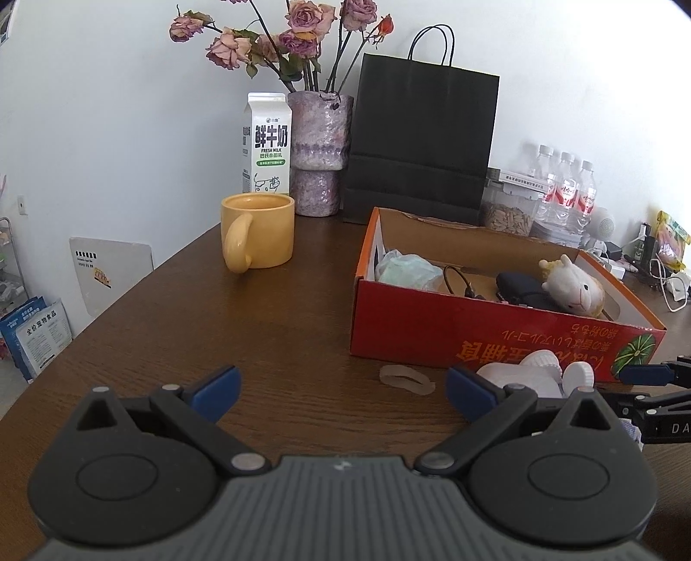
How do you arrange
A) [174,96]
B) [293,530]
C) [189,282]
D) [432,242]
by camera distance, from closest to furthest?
[293,530], [189,282], [432,242], [174,96]

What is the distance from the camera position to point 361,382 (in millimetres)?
235

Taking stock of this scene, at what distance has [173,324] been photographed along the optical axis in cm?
27.4

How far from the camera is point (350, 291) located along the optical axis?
36.0cm

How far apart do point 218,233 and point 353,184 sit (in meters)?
0.256

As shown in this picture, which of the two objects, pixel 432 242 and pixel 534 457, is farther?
pixel 432 242

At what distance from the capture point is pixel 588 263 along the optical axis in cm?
36.8

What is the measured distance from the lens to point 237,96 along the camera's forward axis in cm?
60.6

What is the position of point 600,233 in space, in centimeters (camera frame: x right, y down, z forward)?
(61.2, -13.1, 57.8)

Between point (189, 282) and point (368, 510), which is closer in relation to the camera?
point (368, 510)

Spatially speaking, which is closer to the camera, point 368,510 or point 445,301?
point 368,510

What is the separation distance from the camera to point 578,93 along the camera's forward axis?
0.495 m

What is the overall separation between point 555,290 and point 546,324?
0.105 metres

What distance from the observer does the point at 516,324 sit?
22.1 cm

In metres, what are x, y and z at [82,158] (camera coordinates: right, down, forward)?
(-0.817, -0.406, 0.700)

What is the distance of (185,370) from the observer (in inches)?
8.89

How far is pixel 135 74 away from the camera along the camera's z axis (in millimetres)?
581

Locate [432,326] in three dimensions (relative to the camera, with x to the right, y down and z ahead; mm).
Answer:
(67, 29, 233)

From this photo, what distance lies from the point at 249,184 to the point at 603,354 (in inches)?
21.84

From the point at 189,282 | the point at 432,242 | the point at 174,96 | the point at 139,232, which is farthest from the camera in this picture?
the point at 139,232

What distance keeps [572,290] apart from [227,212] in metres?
0.397

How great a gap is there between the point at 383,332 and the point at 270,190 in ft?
1.294

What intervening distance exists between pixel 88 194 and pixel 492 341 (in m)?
1.118
